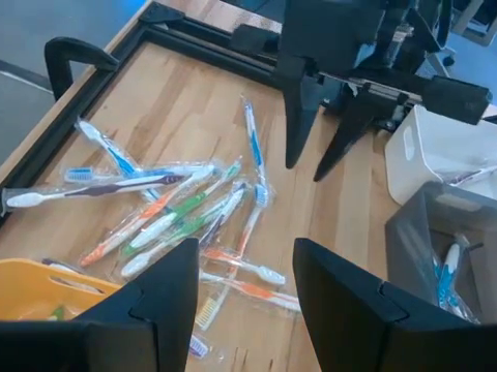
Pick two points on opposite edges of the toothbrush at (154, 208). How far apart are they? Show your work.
True size ≈ 18.8 cm
Opposite edges: (81, 265), (212, 165)
Apparent size = √((212 − 81)² + (265 − 165)²) = 165 px
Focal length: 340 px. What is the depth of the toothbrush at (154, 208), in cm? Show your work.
Distance from the camera = focal length × true size ÷ apparent size = 340 × 18.8 ÷ 165 = 38.7 cm
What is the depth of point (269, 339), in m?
0.34
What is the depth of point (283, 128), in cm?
50.5
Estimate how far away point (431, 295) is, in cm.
33.8
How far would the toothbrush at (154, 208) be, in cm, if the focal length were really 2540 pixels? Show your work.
Distance from the camera = focal length × true size ÷ apparent size = 2540 × 18.8 ÷ 165 = 289.4 cm
